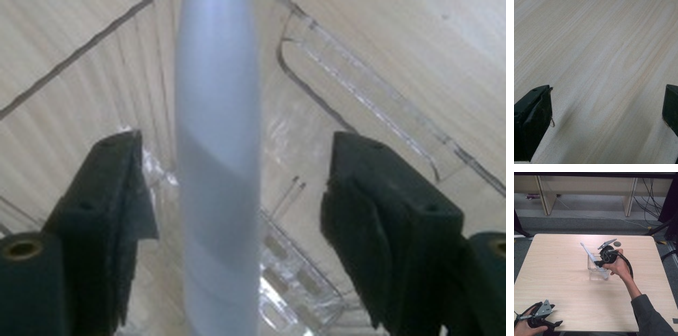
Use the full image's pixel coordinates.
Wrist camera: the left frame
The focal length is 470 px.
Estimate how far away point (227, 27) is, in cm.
11.0
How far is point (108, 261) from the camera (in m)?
0.071
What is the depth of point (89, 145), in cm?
14.8
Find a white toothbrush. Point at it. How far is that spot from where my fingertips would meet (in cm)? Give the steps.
Where the fingertips would meet: at (229, 162), depth ≈ 11.2 cm
White toothbrush: at (218, 190), depth ≈ 12.0 cm
Forward = object depth - fingertip depth = 12.0 - 11.2 = 0.8 cm
Right of the fingertips ≈ -0.2 cm
Down from the fingertips ≈ 0.8 cm
Straight-line distance = sqrt(forward^2 + right^2 + down^2) = sqrt(0.8^2 + (-0.2)^2 + 0.8^2) = 1.1 cm
